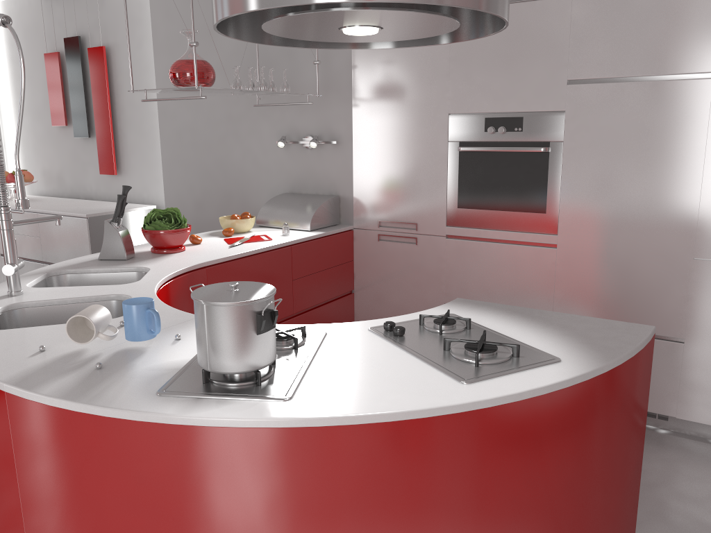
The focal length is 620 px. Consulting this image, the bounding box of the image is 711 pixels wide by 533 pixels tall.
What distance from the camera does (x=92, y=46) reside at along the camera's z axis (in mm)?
4964

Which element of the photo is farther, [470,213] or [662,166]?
[470,213]

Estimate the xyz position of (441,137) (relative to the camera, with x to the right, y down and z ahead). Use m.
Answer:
(0.46, -0.69, 3.28)

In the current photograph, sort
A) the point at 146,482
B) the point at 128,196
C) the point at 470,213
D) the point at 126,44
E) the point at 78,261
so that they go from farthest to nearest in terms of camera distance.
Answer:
the point at 128,196
the point at 126,44
the point at 470,213
the point at 78,261
the point at 146,482

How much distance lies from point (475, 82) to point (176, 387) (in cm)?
236

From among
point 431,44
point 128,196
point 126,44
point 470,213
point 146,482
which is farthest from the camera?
point 128,196

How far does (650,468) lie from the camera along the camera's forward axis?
265 cm

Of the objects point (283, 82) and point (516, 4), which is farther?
point (283, 82)

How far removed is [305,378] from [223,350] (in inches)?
8.0

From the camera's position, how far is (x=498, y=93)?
307 cm

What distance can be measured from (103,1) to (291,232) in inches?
110

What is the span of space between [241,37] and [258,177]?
8.32 ft

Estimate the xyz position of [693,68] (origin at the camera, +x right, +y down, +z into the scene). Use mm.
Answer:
(1435, -841, 2611)

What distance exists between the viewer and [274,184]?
3952mm

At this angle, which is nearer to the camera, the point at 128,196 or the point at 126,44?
the point at 126,44

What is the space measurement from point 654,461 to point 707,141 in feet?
4.62

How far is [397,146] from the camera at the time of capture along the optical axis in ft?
11.3

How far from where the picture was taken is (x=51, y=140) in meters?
5.50

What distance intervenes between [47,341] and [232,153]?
260 cm

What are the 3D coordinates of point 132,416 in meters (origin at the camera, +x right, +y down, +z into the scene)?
(-0.45, 0.31, 1.25)

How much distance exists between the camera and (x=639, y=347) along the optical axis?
1607mm

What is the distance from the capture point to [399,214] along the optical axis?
11.5 ft

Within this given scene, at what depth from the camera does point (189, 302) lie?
263cm
